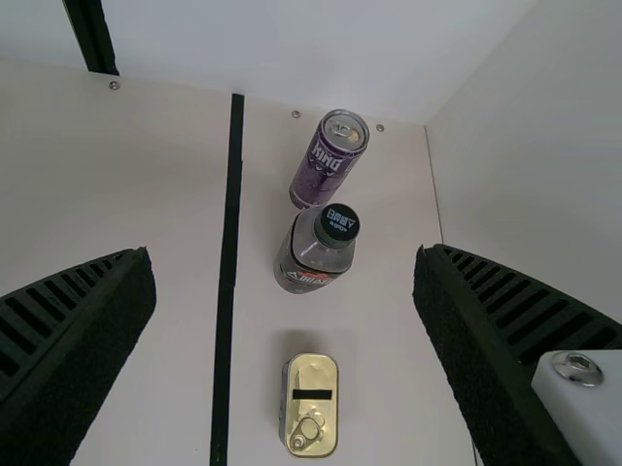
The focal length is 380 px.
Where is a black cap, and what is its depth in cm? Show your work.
Pixel: (337, 225)
Edge pixels: (321, 241), (352, 210)
Apparent size = √((352 − 321)² + (241 − 210)²) = 44 px
Actual size ≈ 4.1 cm
Distance = focal length × actual size / apparent size = 380 × 4.1 / 44 = 35.4 cm
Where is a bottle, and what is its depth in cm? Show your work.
Pixel: (316, 252)
Edge pixels: (288, 234), (350, 264)
Apparent size = √((350 − 288)² + (264 − 234)²) = 69 px
Actual size ≈ 6.9 cm
Distance = focal length × actual size / apparent size = 380 × 6.9 / 69 = 38.0 cm
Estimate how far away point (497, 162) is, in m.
0.485
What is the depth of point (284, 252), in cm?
41.8
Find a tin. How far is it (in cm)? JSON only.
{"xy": [309, 382], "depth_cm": 40.4}
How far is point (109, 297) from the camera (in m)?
0.085
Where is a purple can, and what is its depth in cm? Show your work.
Pixel: (340, 140)
Edge pixels: (307, 151), (348, 171)
Apparent size = √((348 − 307)² + (171 − 151)²) = 46 px
Actual size ≈ 5.1 cm
Distance = focal length × actual size / apparent size = 380 × 5.1 / 46 = 42.1 cm
